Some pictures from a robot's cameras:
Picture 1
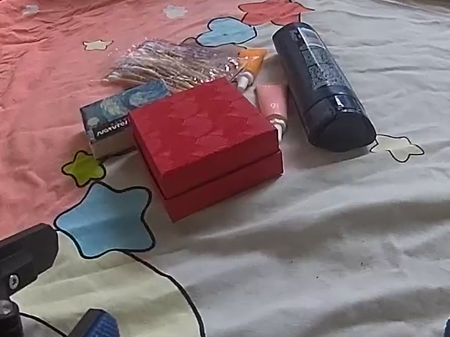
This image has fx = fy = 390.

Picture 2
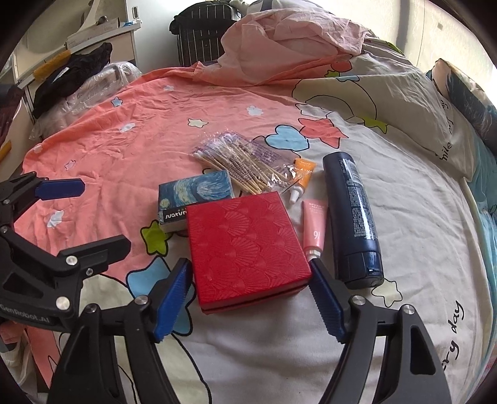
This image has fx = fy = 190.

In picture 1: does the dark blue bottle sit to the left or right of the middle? Right
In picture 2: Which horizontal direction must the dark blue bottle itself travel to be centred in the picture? Left
